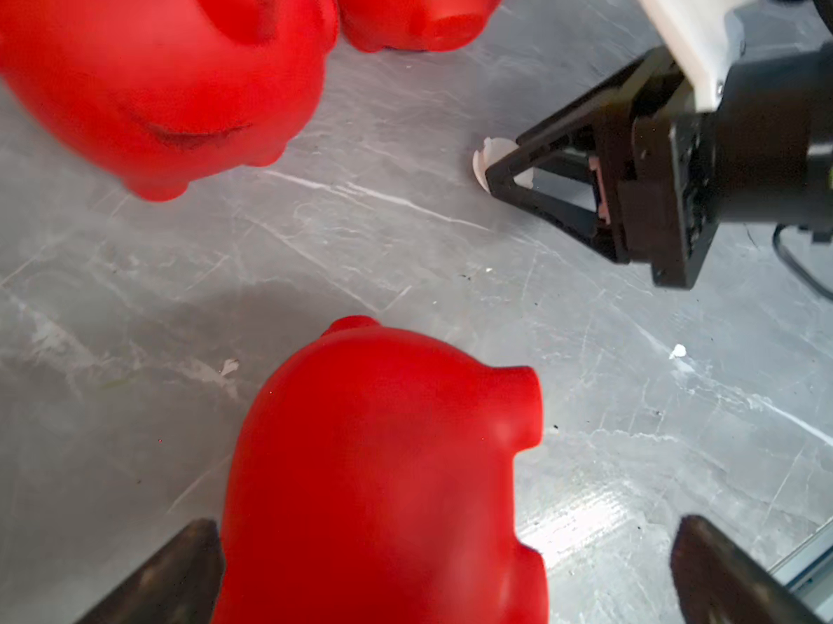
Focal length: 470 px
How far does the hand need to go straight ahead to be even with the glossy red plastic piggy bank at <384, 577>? 1.3 cm more.
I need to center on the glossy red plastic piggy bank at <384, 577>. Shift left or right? My answer: left.
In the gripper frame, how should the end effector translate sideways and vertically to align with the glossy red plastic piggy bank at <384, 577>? The gripper should go 1.7 cm to the left and 3.0 cm down.
